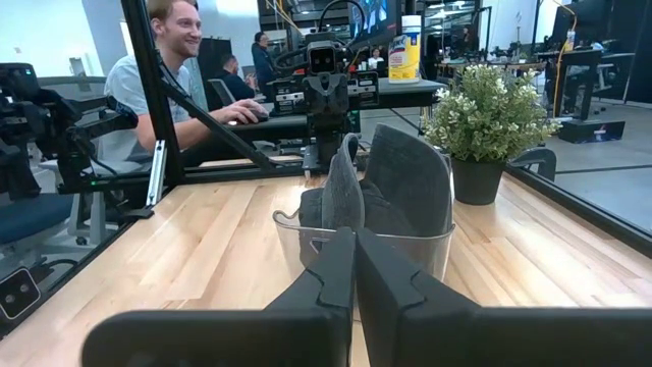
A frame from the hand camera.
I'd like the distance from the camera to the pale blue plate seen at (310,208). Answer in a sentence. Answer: There isn't a pale blue plate in this view.
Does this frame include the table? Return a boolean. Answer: True
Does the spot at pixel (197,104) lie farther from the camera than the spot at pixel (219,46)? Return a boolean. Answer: False
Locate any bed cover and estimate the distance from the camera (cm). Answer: I can't spot any bed cover.
